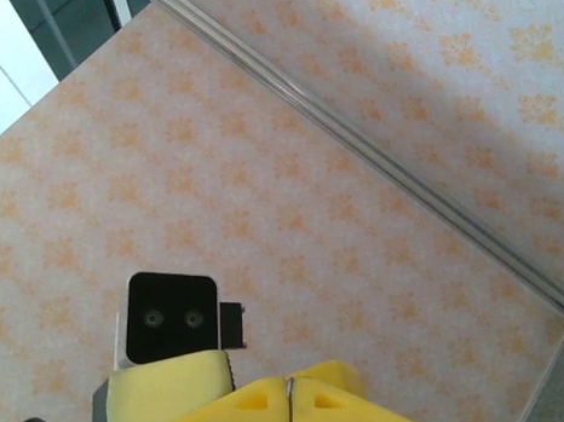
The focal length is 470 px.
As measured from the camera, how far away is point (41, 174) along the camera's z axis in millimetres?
792

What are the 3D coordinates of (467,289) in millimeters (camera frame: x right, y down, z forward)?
(326, 138, 816)

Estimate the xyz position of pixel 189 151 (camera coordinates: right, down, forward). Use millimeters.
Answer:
(-161, -103, 833)

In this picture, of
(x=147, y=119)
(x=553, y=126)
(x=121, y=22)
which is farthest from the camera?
(x=121, y=22)

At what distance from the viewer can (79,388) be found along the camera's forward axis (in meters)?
0.70

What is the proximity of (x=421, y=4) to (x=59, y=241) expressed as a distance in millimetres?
633

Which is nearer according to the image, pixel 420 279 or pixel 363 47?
pixel 363 47

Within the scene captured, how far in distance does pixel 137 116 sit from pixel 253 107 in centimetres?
20.6

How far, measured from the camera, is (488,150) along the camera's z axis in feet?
2.24

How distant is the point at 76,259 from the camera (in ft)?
2.48

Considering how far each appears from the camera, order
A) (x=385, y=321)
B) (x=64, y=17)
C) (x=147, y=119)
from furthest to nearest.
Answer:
1. (x=64, y=17)
2. (x=147, y=119)
3. (x=385, y=321)

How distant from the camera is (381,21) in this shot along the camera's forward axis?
0.63m

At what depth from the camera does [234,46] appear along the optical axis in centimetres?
87.6

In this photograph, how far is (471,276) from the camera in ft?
2.70

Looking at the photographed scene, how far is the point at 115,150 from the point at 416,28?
0.52 m

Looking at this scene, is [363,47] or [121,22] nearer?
[363,47]

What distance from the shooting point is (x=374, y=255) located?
81.5 centimetres

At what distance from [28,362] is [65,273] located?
139 mm

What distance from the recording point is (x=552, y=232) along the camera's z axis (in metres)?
0.73

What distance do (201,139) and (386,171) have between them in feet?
1.09

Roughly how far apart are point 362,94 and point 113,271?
493 mm

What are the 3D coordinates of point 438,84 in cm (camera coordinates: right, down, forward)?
(21.6, -17.5, 64.9)
